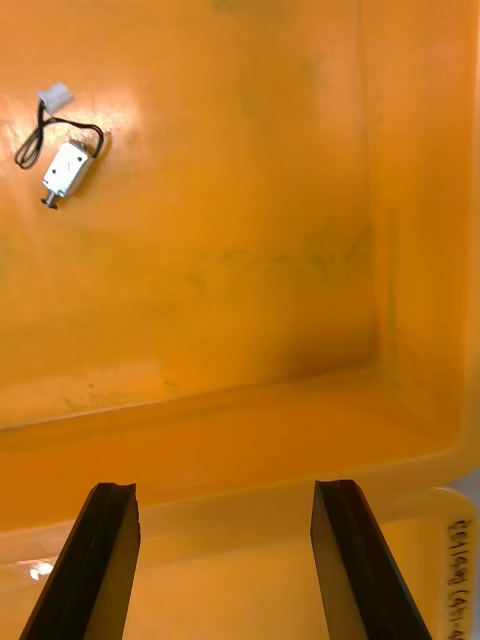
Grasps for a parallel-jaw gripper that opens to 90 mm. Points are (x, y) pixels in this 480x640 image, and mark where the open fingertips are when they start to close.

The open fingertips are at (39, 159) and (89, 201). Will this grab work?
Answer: Yes

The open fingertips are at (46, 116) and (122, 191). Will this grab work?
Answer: No

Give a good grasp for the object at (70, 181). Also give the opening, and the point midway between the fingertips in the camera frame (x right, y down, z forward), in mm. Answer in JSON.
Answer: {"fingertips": [[32, 149], [102, 203]], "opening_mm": 34, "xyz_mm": [-68, -55, 163]}

